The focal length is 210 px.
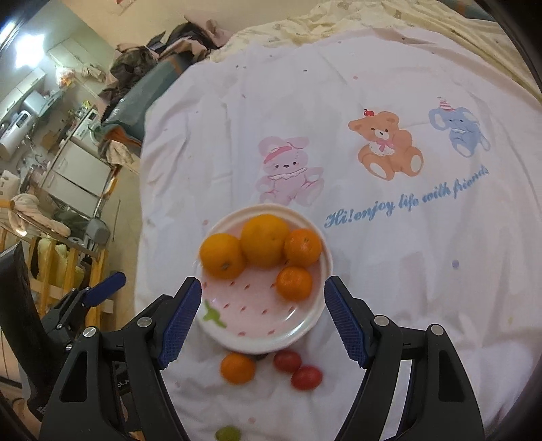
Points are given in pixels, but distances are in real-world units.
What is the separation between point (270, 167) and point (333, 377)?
1.035 ft

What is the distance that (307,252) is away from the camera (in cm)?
22.2

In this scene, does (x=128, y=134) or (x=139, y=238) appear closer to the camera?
(x=128, y=134)

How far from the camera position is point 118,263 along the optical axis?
128.4 centimetres

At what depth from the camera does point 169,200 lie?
383mm

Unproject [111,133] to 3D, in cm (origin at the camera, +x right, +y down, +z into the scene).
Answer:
(-38.0, -23.1, 38.2)

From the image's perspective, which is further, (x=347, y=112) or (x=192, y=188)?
(x=192, y=188)

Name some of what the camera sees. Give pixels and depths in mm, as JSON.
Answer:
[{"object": "cartoon-print cloth", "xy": [390, 265], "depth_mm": 202}, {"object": "pink-and-white bowl", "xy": [315, 315], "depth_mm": 208}]

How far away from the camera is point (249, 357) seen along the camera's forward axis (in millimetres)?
228

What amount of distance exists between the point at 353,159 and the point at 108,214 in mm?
2210

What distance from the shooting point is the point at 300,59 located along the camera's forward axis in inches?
17.05

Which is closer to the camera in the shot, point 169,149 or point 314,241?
point 314,241

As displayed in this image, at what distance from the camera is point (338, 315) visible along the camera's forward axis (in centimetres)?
9.5

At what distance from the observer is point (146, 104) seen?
0.451m

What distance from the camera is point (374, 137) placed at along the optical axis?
26.9cm

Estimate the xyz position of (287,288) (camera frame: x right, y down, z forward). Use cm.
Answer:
(2.7, 7.0, 22.5)

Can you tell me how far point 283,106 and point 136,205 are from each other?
1.522m

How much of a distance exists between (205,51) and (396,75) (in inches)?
30.44
